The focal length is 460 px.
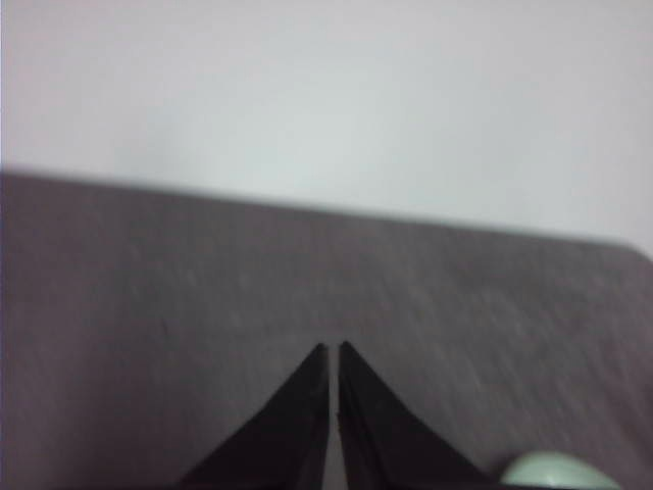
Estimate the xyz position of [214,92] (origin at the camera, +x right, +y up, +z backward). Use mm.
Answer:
(-162, 209, -633)

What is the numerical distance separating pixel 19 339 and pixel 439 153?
0.647m

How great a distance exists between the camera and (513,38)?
70.3 cm

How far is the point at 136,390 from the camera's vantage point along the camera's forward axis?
0.440 m

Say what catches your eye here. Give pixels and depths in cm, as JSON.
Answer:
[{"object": "green plate", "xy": [556, 474], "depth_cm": 49.8}]

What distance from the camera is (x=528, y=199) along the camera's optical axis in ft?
3.033

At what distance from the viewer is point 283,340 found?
0.543 meters

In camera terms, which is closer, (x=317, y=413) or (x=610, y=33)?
(x=317, y=413)

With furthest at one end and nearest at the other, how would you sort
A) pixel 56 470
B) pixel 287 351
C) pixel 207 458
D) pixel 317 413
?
pixel 287 351
pixel 56 470
pixel 317 413
pixel 207 458

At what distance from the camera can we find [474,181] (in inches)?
33.83

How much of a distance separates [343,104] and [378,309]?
0.309 m

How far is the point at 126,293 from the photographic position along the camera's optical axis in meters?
0.527

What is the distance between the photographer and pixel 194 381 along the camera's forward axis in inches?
18.37

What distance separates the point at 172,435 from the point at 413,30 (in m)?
0.590

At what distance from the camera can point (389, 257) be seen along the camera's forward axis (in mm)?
753

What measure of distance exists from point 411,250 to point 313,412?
71.8cm

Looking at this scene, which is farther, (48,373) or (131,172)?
(131,172)

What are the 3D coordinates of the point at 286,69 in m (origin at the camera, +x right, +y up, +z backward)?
(-0.066, 0.242, -0.640)
